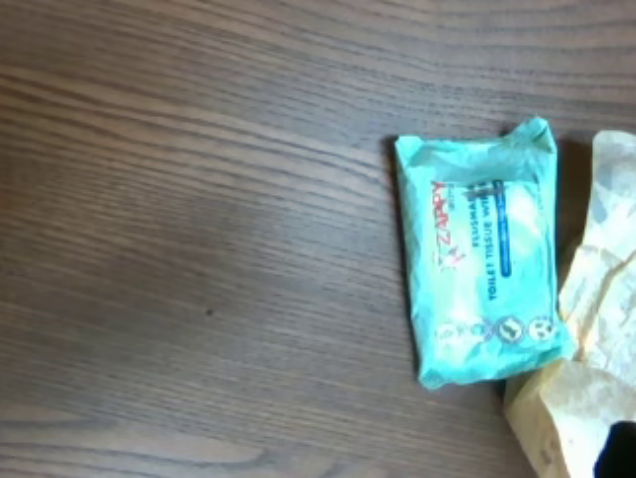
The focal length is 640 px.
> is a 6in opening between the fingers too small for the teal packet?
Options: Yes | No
No
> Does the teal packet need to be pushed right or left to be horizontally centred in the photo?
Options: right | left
left
